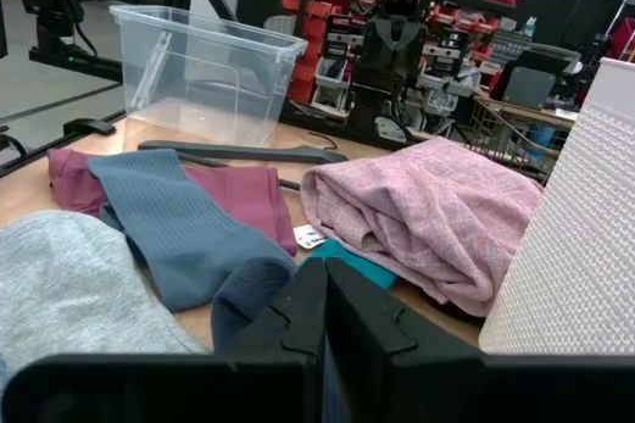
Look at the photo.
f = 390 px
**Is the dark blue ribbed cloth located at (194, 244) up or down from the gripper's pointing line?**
down

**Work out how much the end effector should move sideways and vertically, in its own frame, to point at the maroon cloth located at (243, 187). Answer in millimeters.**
58 millimeters left / 77 millimeters down

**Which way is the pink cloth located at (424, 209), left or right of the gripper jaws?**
right

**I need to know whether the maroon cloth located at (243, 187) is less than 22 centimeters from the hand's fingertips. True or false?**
false

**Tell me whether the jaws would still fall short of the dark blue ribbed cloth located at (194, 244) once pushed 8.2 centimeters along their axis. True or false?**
true

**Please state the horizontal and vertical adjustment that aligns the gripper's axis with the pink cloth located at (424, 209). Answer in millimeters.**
111 millimeters right / 65 millimeters down

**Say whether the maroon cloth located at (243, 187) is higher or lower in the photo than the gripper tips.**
higher

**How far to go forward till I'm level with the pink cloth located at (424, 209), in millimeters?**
about 225 millimeters

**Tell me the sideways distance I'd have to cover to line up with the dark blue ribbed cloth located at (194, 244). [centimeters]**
8 centimeters left

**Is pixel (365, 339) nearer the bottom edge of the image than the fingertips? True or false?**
true

